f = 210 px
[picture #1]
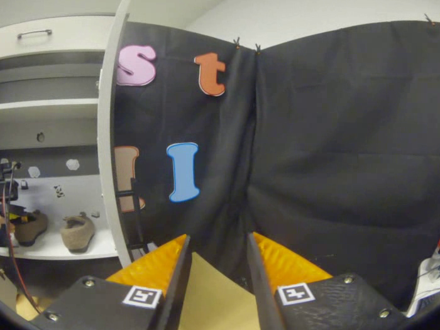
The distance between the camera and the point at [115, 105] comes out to 73 centimetres.
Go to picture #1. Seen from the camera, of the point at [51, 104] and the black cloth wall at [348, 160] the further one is the black cloth wall at [348, 160].
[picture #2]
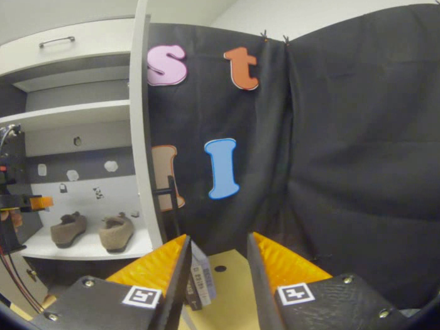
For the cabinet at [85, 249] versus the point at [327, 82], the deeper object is the point at [327, 82].
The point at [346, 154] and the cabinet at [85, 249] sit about 105 centimetres from each other.
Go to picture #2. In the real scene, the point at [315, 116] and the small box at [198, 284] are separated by 93 centimetres, point to point.
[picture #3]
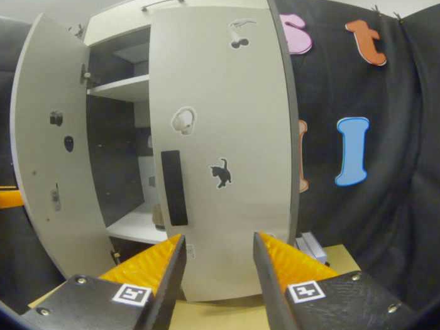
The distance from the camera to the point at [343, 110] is 65 centimetres.
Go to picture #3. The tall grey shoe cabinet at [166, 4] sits 35 centimetres from the camera.
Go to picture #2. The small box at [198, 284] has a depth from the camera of 59 centimetres.
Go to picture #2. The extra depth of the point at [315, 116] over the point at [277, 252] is 75 centimetres.
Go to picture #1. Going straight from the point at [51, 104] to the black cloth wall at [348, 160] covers 100 centimetres.
